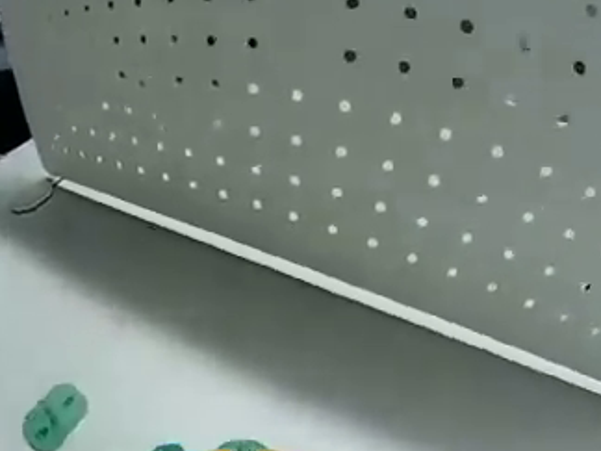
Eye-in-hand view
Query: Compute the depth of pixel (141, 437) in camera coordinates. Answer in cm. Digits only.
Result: 17.5
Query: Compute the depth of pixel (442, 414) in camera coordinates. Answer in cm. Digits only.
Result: 19.6
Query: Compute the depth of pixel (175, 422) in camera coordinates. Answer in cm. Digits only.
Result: 18.4
